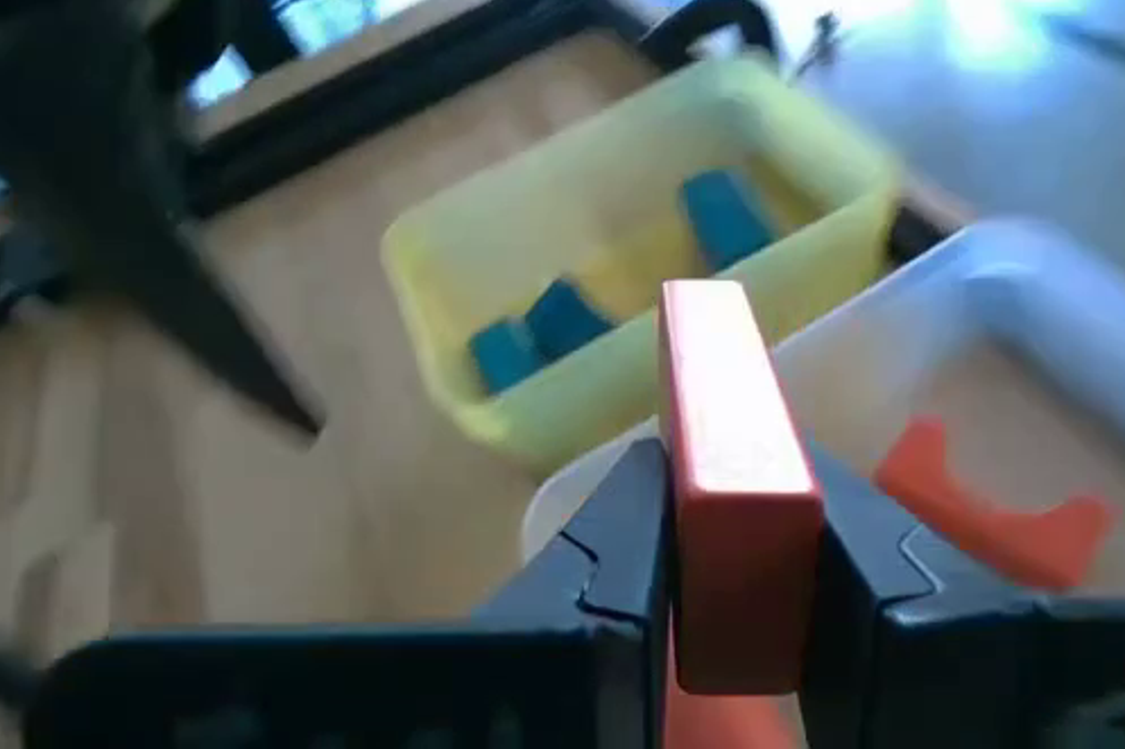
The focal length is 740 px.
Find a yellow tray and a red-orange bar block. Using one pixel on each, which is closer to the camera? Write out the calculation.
Yellow tray: at (571, 213), depth ~ 35.9 cm
Red-orange bar block: at (748, 489), depth ~ 7.6 cm
Depths: 7.6 < 35.9
Answer: red-orange bar block
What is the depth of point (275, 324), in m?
0.412
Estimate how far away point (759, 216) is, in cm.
32.1
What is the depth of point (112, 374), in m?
0.417
